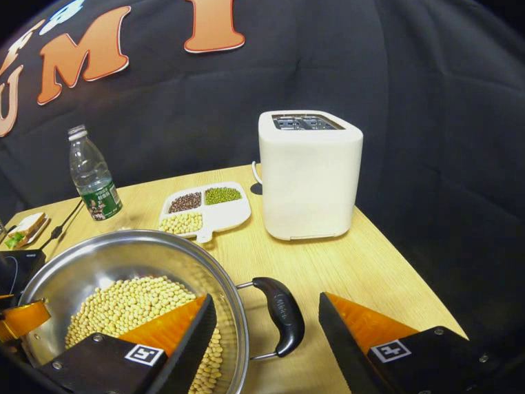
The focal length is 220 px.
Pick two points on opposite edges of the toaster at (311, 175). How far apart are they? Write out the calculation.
Physical size ≈ 11.4 cm
Endpoints: (261, 175), (359, 175)
Size in the image = 359 - 261 = 98 px
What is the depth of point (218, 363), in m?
0.133
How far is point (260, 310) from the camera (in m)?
0.202
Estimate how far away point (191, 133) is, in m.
0.558
